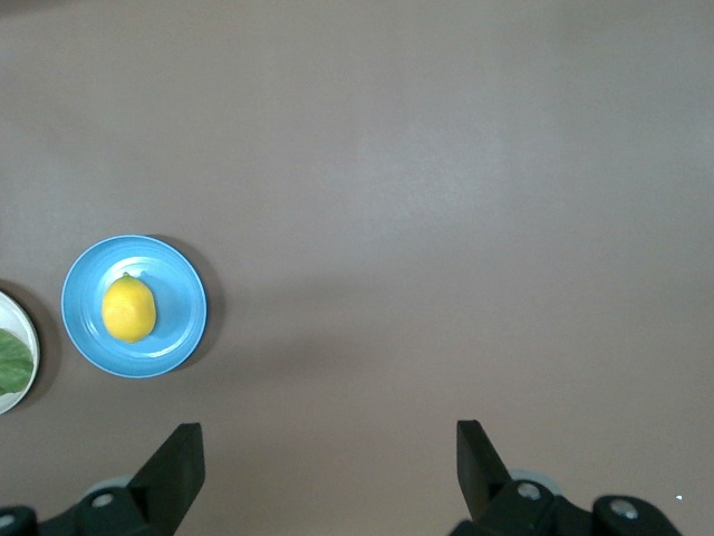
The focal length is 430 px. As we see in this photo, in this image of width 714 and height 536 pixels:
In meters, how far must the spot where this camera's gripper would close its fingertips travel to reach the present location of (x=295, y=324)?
0.458

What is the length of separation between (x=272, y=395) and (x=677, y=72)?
0.717 meters

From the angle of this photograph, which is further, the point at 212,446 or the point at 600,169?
the point at 212,446

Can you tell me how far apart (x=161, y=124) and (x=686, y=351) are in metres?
0.810

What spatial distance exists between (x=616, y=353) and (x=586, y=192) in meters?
0.236

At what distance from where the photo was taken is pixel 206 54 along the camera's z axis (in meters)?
0.577

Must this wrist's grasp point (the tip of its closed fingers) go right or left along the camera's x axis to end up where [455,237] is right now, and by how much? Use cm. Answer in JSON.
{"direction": "right", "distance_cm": 14.5}

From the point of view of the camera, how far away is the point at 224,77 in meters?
0.581

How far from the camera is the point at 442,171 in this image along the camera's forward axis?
59.3cm

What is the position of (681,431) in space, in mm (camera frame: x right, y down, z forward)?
(475, 239, 631)

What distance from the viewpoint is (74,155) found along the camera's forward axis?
0.591 metres

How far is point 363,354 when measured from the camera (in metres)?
0.619

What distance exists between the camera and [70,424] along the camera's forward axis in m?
0.629

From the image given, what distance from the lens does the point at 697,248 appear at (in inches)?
23.76

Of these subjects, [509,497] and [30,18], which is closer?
[509,497]

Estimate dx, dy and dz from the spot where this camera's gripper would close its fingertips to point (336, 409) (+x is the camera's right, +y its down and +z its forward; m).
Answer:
(-0.023, 0.143, 0.463)

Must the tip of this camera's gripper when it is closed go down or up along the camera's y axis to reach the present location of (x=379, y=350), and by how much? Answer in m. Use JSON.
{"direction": "down", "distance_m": 0.055}

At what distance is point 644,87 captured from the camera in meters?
0.581

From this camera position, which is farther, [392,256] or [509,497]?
[392,256]

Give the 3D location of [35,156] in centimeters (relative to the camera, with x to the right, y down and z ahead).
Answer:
(-44.8, -15.6, 59.1)

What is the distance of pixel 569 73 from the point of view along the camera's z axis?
0.580 m

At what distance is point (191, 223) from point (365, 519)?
504 mm

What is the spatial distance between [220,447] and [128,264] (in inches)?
11.62

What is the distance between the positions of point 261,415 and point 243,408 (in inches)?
1.11

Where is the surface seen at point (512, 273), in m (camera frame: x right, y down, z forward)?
(0.215, 0.005, 0.607)
